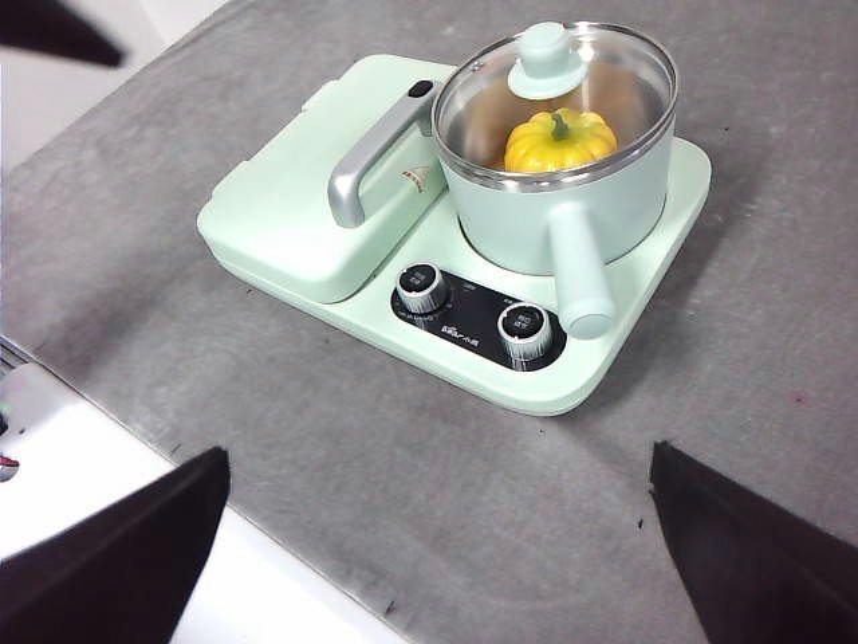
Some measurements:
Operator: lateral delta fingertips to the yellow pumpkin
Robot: right: 8.3 centimetres
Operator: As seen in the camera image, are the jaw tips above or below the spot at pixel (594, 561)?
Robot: above
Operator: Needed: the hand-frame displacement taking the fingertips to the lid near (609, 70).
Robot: right: 11.3 centimetres; up: 8.1 centimetres; forward: 33.6 centimetres
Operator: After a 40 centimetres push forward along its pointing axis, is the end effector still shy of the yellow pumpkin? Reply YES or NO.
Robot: NO
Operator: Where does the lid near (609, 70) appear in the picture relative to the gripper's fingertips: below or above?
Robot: above
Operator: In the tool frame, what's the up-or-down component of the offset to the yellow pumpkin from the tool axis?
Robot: up: 3.6 centimetres
